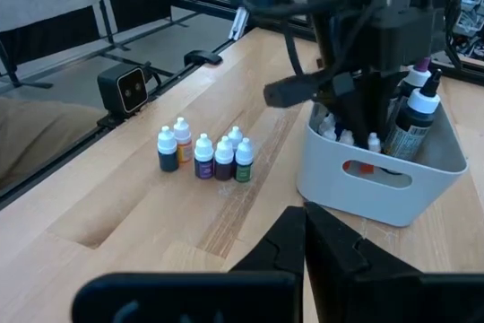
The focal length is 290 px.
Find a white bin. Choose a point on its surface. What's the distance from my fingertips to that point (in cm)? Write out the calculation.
Where the fingertips would meet: at (303, 212), depth ≈ 10.9 cm
White bin: at (387, 197), depth ≈ 26.0 cm
Forward = object depth - fingertip depth = 26.0 - 10.9 = 15.1 cm
Right of the fingertips ≈ 9.0 cm
Down from the fingertips ≈ 1.3 cm
Distance = √(forward² + right² + down²) = √(15.1² + 9.0² + 1.3²) = 17.6 cm
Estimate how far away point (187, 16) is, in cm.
305.6
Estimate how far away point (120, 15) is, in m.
2.364
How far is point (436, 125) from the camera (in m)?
0.300
